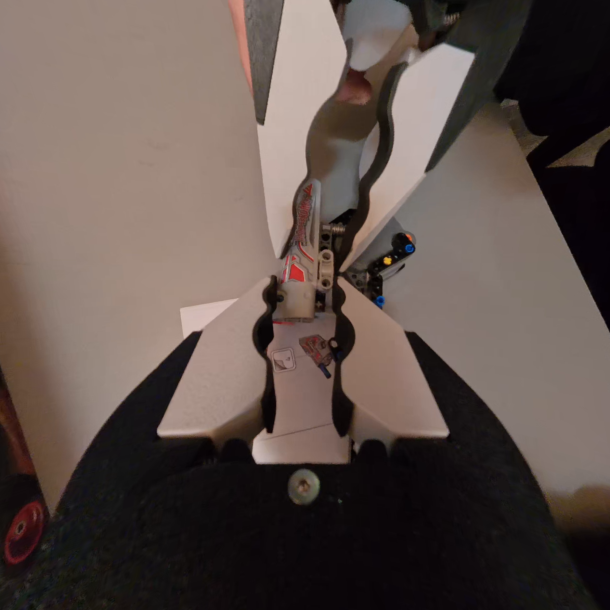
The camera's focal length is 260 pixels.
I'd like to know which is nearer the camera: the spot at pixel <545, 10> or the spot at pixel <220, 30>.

spot at pixel <545, 10>

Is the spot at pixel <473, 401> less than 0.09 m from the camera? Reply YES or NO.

YES

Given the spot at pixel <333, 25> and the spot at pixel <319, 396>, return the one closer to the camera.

spot at pixel <333, 25>

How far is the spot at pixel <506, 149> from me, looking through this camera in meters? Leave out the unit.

0.226

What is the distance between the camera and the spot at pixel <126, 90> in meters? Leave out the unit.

0.202

